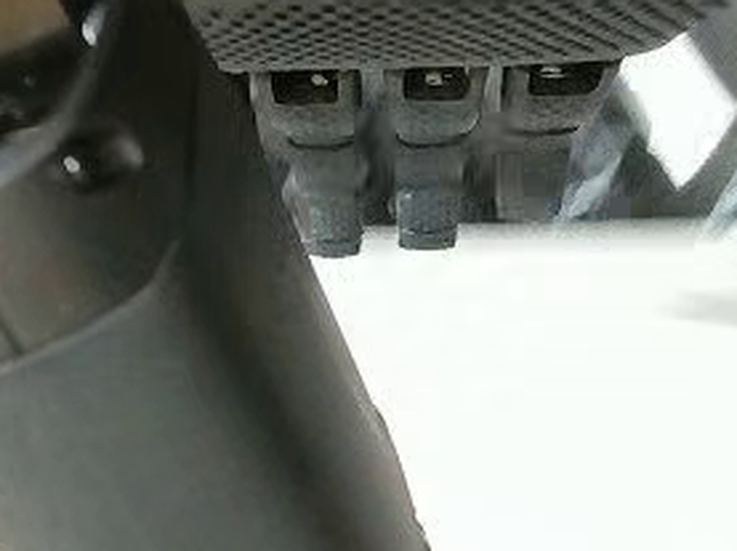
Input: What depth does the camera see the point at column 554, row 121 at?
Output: ~0.132 meters
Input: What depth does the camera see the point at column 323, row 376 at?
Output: ~0.066 meters
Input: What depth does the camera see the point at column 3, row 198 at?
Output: ~0.049 meters
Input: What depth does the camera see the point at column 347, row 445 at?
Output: ~0.068 meters
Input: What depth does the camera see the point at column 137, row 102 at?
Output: ~0.052 meters
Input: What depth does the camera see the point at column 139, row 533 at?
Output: ~0.060 meters
